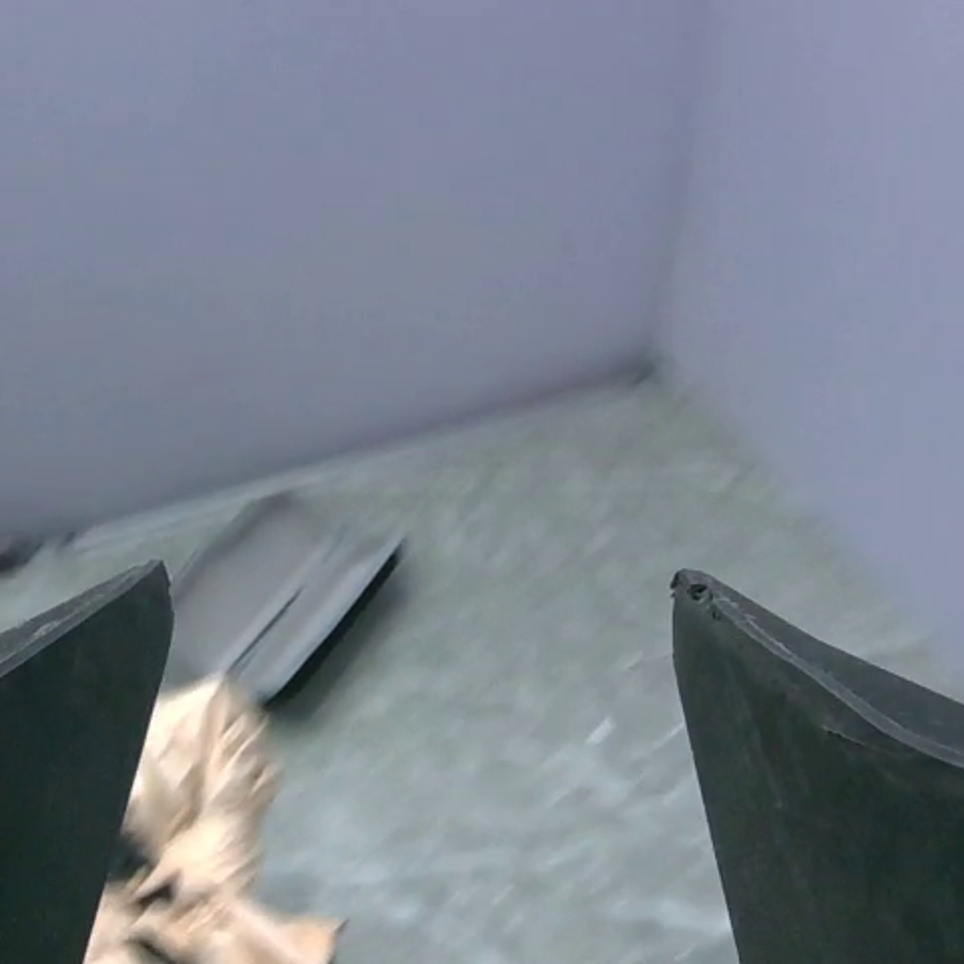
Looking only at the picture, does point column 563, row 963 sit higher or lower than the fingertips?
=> lower
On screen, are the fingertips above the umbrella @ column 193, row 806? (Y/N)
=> Y
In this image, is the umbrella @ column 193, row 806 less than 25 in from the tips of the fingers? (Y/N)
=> Y
